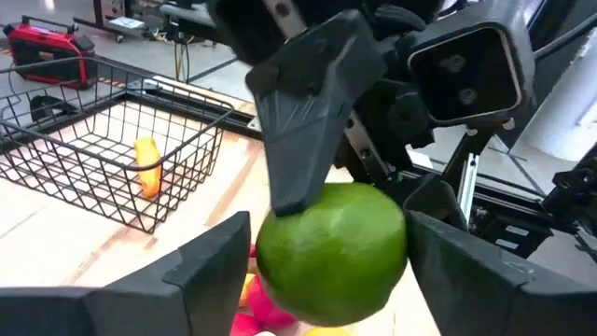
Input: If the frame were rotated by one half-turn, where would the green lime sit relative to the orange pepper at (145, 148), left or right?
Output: left
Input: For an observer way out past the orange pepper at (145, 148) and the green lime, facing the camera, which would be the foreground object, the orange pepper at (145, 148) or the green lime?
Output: the orange pepper
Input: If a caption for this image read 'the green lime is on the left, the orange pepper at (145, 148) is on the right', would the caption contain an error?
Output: yes
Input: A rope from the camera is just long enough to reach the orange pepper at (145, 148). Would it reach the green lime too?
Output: yes
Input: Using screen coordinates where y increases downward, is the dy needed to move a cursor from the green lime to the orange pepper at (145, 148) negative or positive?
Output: negative
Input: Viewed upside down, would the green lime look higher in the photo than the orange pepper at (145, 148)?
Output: yes
